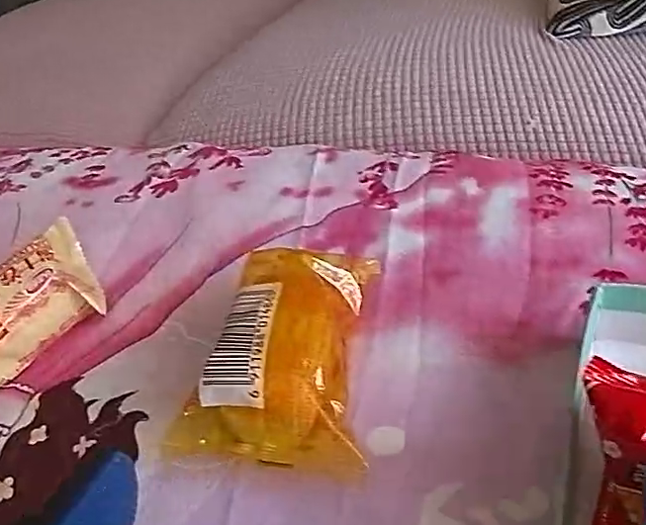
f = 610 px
<question>how far away is the point at (218, 218) from the camera in this shot
(in meters)</question>
<answer>About 0.344 m.</answer>
<question>Camera distance of the point at (561, 289) (meters)?</question>
<answer>About 0.261 m.</answer>
<question>Which is the far one, the point at (601, 506) or the point at (53, 386)?</question>
<answer>The point at (53, 386).</answer>
<question>What's the distance to the point at (560, 264) from the camera position (meters)?</question>
<answer>About 0.273 m.</answer>
<question>Tell me the distance from the viewpoint to the point at (487, 512). (in meters)</question>
<answer>About 0.191 m.</answer>
<question>Less than 0.6 m between the lens and the point at (524, 284)? Yes or no?</question>
<answer>Yes.</answer>
